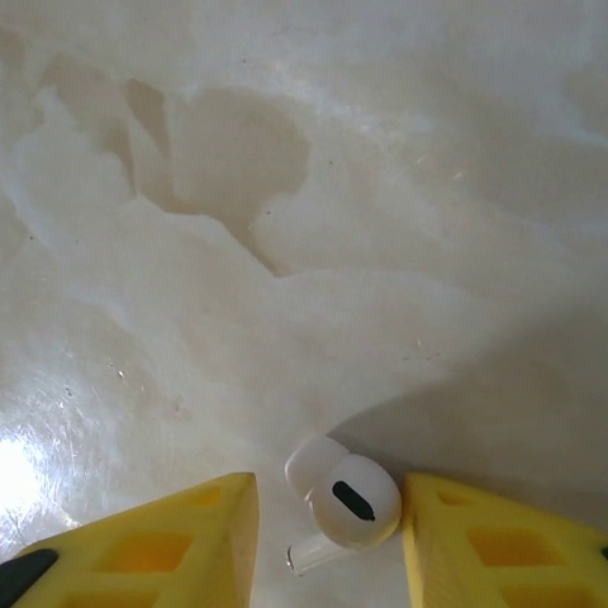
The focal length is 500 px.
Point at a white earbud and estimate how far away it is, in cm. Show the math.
Position in the image: (350, 493)
Endpoints: (309, 505), (400, 502)
Size in pixels = sqrt((400 - 309)^2 + (505 - 502)^2) = 91 px
Physical size: about 1.6 cm
Distance from the camera = focal length * physical size / size in pixels = 500 * 1.6 / 91 = 8.8 cm
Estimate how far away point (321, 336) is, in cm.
9.2
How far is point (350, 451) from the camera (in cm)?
9.6
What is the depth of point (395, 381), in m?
0.089
